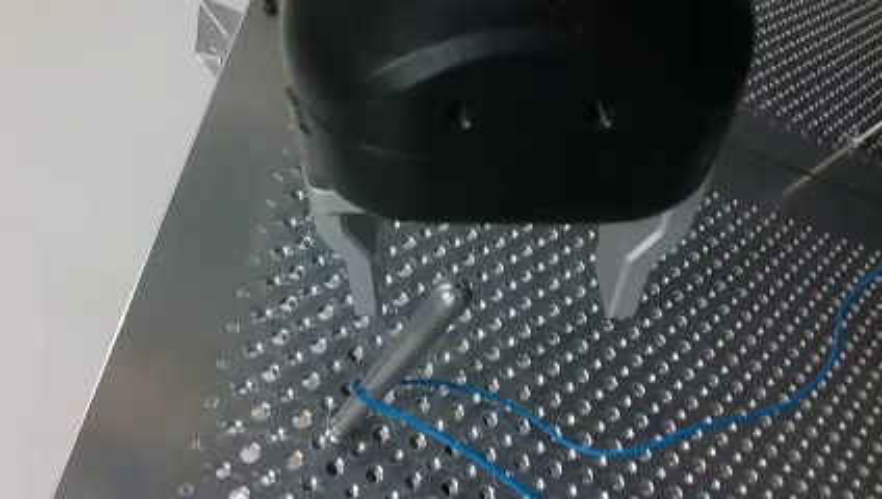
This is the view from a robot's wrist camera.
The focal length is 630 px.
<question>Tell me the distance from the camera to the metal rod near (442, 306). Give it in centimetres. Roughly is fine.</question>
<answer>around 19 cm</answer>
